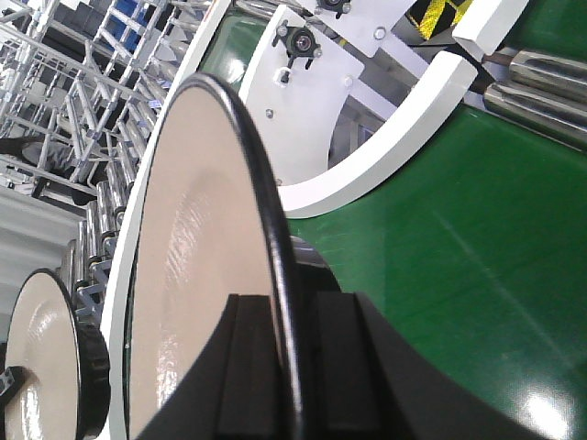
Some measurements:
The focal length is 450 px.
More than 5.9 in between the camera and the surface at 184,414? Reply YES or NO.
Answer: NO
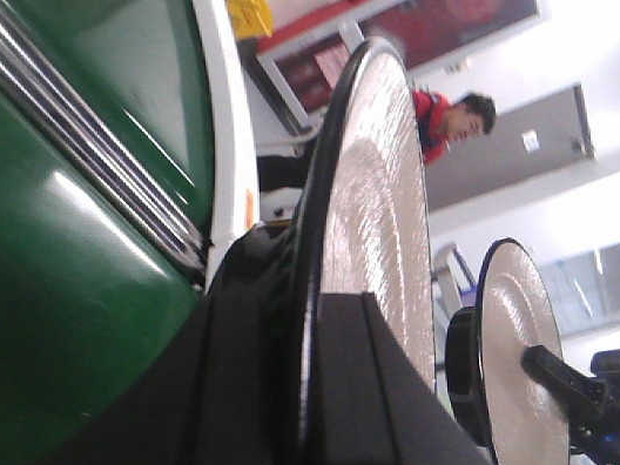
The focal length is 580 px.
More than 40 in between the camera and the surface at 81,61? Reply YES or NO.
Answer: NO
